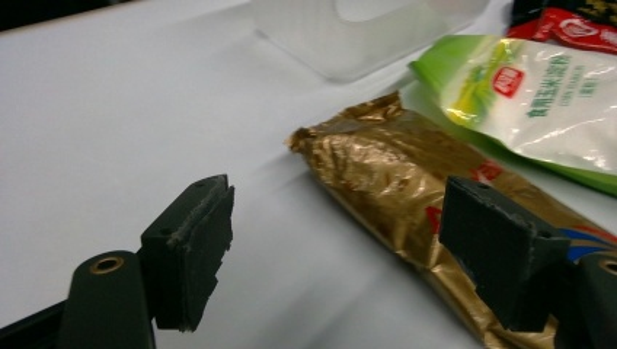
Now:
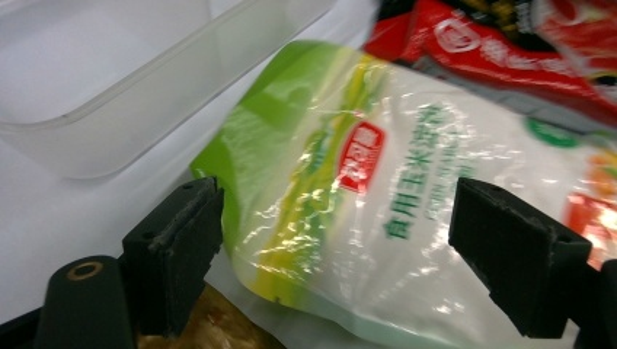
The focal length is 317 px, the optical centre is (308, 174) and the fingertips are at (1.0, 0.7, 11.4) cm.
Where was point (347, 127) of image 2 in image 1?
[496, 67]
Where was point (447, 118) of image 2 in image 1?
[573, 61]
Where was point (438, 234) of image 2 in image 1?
[571, 112]
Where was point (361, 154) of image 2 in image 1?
[507, 80]
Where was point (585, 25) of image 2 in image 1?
out of view
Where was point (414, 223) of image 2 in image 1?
[549, 109]
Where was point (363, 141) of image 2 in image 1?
[508, 74]
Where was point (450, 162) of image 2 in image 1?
[577, 82]
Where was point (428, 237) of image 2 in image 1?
[562, 113]
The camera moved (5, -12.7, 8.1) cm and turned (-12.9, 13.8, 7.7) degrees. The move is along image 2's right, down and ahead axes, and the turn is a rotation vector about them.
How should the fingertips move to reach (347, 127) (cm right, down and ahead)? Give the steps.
Match in image 1: (496, 67)
Lens distortion: small
With the camera's turn undone = (496, 67) rotated by (12.9, -13.8, -7.7) degrees = (398, -24)
Disparity in y = -24 - 127 = -151 px
Pixels from centre = -24 - 174 = -198 px
Depth = (focal length × move down - pixels from centre × move ahead) / disparity = (317 × (-12.7) - (-198) × 8.1) / (-151) = (-4025.9 - (-1603.8)) / (-151) = -2422.1 / (-151) = 16.0 cm
Right of the camera = (x - centre x) × depth / focal length = (347 - 308) × 16.0 / 317 = 2.0 cm
Down from the camera = (y - centre y) × depth / focal length = (127 - 174) × 16.0 / 317 = -2.4 cm
Offset = (right, down, depth) - fingertips = (2.0, -2.4, 16.0) - (1.0, 0.7, 11.4) = (1.0, -3.1, 4.6) cm
Between the fingers? no
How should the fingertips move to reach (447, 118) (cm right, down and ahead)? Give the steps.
Match in image 1: (573, 61)
Lens distortion: small
With the camera's turn undone = (573, 61) rotated by (12.9, -13.8, -7.7) degrees = (464, -32)
Disparity in y = -32 - 118 = -150 px
Pixels from centre = -32 - 174 = -206 px
Depth = (focal length × move down - pixels from centre × move ahead) / disparity = (317 × (-12.7) - (-206) × 8.1) / (-150) = (-4025.9 - (-1668.6)) / (-150) = -2357.3 / (-150) = 15.7 cm
Right of the camera = (x - centre x) × depth / focal length = (447 - 308) × 15.7 / 317 = 6.9 cm
Down from the camera = (y - centre y) × depth / focal length = (118 - 174) × 15.7 / 317 = -2.8 cm
Offset = (right, down, depth) - fingertips = (6.9, -2.8, 15.7) - (1.0, 0.7, 11.4) = (5.9, -3.5, 4.3) cm
Between the fingers? no
